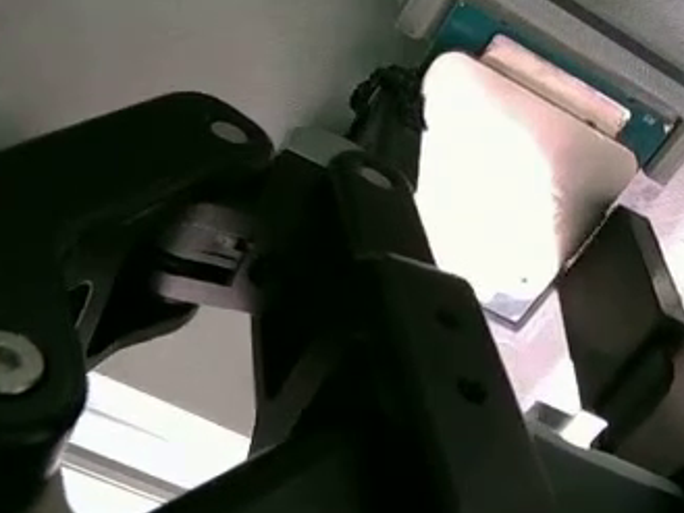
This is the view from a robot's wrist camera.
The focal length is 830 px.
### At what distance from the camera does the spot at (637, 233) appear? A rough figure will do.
Roughly 6 in from the viewpoint.

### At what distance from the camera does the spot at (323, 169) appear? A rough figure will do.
Roughly 5 in from the viewpoint.

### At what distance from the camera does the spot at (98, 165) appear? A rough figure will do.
Roughly 4 in from the viewpoint.

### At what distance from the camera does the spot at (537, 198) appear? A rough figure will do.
Roughly 6 in from the viewpoint.

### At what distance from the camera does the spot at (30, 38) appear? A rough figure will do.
Roughly 6 in from the viewpoint.

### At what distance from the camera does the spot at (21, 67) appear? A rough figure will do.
Roughly 7 in from the viewpoint.

